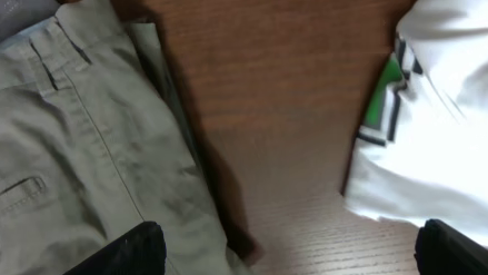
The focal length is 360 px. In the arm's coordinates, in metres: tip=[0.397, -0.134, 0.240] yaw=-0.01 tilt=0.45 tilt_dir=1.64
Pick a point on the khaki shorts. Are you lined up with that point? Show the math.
Khaki shorts: at (65, 166)
Spot straight below the gripper: (299, 144)
Error right in the image: about -0.175 m
Error up in the image: about -0.012 m
Image right, in the arm's axes = (cos(yaw), sin(yaw)) = (cos(-0.01), sin(-0.01)) = (1.000, -0.010)
Image up, in the arm's axes = (-sin(yaw), cos(yaw)) = (0.010, 1.000)
Move = error right * image right + error up * image up = -0.175 * (1.000, -0.010) + (-0.012) * (0.010, 1.000) = (-0.175, -0.010) m
Target = tip + move = (0.397, -0.134) + (-0.175, -0.010) = (0.222, -0.144) m
Length of the move = sqrt((-0.175)^2 + (-0.010)^2) = 0.175 m
Lined up (within 0.02 m)? 0.175 >= 0.02, so no
